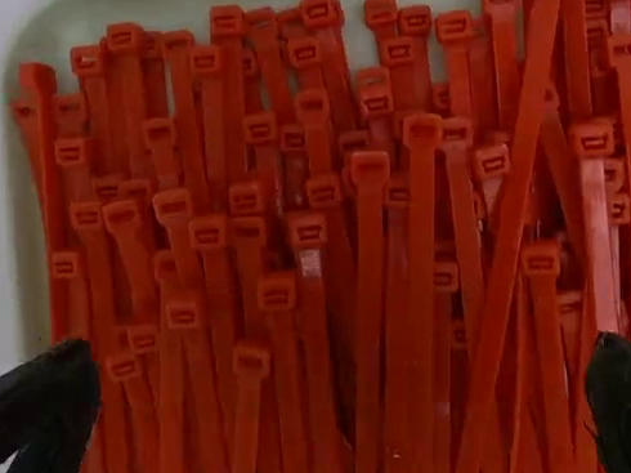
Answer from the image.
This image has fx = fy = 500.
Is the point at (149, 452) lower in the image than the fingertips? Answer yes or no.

Yes.

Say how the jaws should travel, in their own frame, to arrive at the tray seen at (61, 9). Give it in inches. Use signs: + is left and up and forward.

+3.2, +2.1, +3.2

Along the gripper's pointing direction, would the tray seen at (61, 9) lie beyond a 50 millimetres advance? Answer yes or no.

Yes.

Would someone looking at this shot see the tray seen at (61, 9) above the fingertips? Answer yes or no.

Yes.

